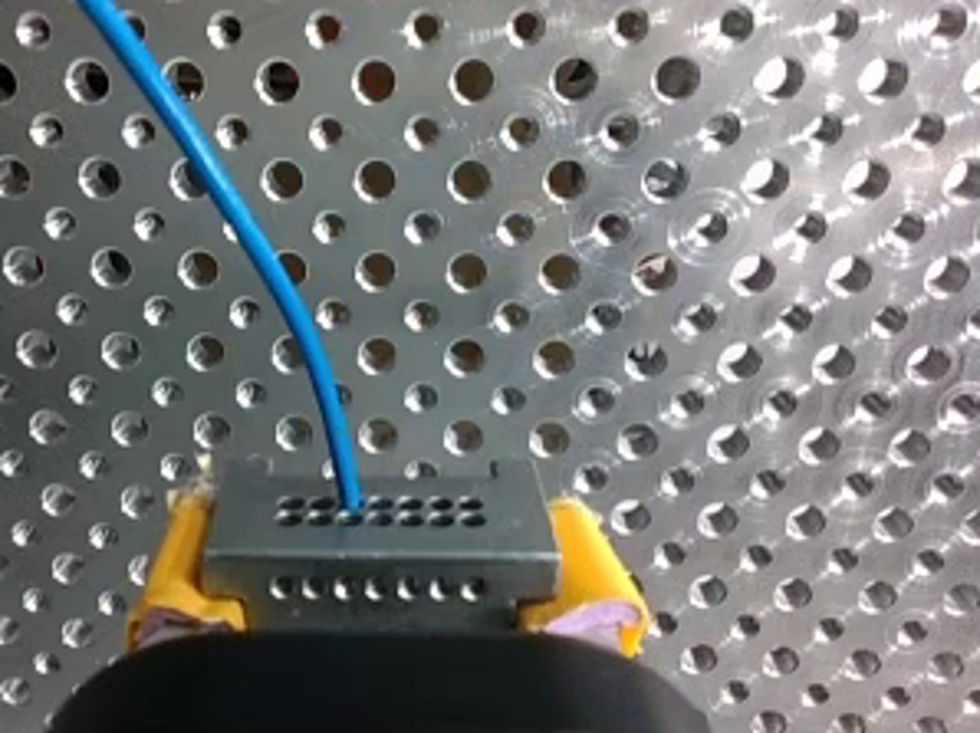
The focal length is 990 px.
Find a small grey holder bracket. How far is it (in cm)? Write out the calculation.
Location: (419, 563)
Edge pixels: (208, 545), (554, 545)
Size in pixels = 554 − 208 = 346 px
Real size ≈ 4.0 cm
Distance = focal length × real size / size in pixels = 990 × 4.0 / 346 = 11.4 cm
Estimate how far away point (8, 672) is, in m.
0.270
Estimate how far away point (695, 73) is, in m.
0.198
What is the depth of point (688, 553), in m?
0.240
